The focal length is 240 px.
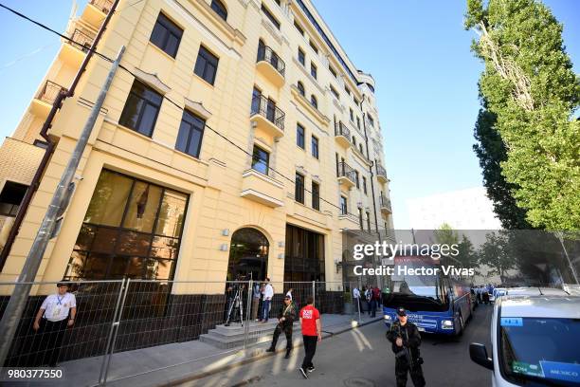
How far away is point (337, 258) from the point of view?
1645 cm

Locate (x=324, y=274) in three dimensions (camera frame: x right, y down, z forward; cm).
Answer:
(229, 537, 1573)

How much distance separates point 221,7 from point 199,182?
1093 centimetres

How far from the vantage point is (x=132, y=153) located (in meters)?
8.12

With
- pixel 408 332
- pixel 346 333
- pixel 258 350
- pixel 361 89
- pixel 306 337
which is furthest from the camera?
pixel 361 89

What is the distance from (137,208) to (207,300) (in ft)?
13.5

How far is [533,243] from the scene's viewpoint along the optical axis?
20.6 meters

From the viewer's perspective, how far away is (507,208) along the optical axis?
20016 mm

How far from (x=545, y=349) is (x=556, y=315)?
0.53 meters

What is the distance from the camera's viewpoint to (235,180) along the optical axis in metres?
11.2

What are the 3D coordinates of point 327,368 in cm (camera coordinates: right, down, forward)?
(97, 453, 615)

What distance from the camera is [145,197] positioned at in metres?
8.56

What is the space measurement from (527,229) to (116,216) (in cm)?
2699

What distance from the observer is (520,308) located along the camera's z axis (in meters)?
3.38

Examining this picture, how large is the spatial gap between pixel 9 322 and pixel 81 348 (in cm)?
316

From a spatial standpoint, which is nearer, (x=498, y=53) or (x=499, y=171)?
(x=498, y=53)

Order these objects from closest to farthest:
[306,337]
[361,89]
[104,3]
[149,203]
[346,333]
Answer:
[306,337], [149,203], [346,333], [104,3], [361,89]

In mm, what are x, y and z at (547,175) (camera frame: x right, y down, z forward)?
(11376, -775, 10500)

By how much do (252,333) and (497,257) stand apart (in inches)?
1657

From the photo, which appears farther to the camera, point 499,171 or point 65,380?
point 499,171

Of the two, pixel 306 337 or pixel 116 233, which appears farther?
pixel 116 233

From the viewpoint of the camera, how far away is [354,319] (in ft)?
43.1

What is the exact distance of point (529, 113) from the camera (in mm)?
11258
